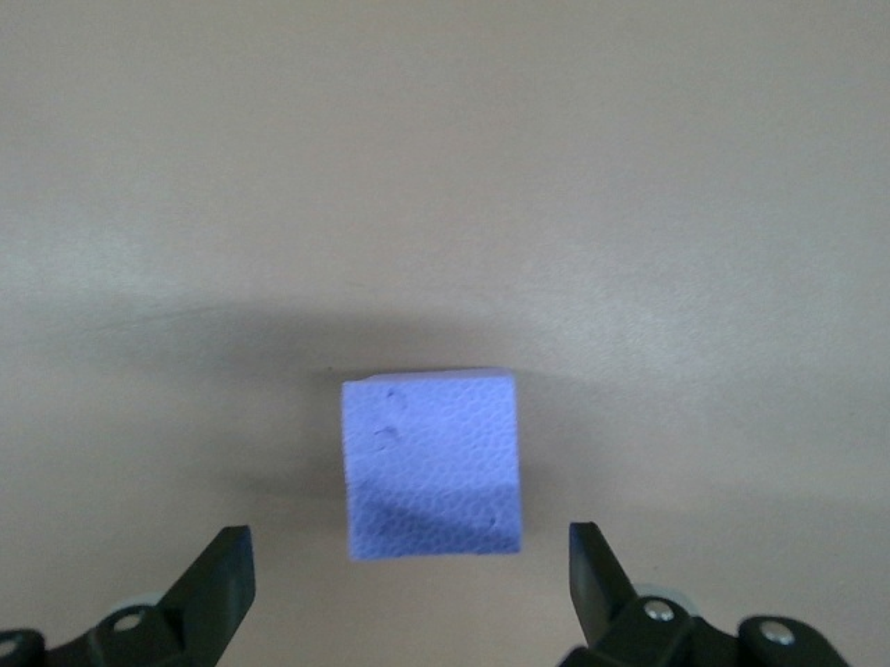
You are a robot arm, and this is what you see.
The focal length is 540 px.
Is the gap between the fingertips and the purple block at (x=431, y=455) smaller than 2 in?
Yes.
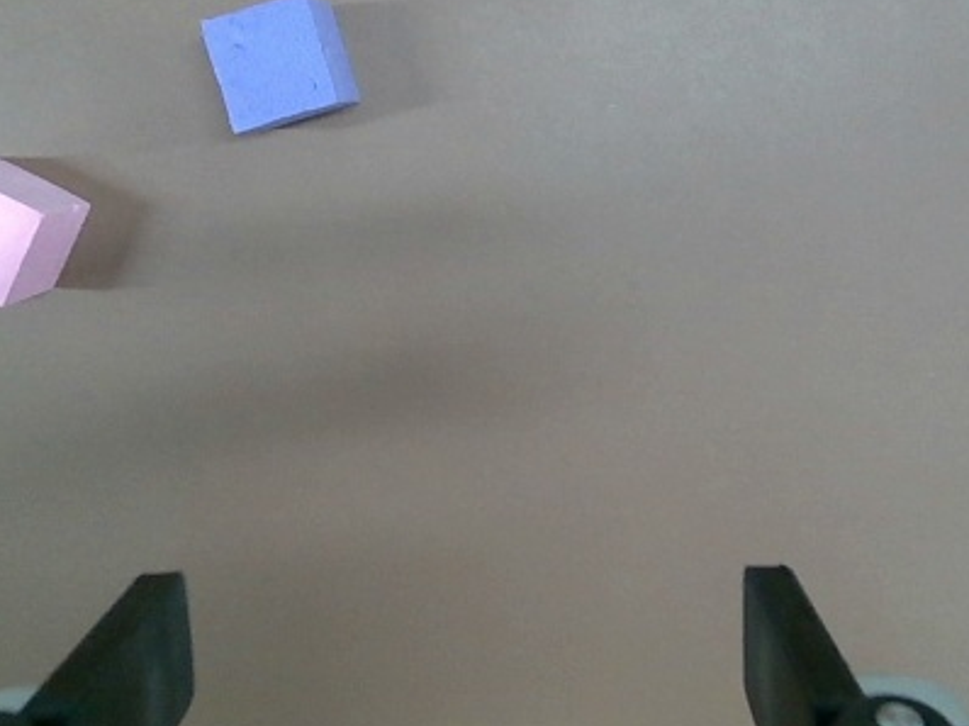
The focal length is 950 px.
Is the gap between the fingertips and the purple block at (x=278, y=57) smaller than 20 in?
Yes.
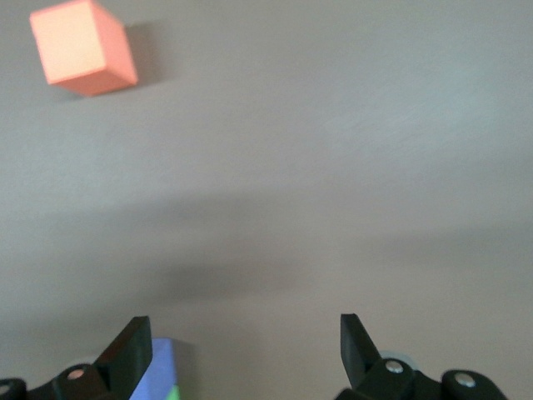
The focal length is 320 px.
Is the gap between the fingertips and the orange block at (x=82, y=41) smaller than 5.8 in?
No.
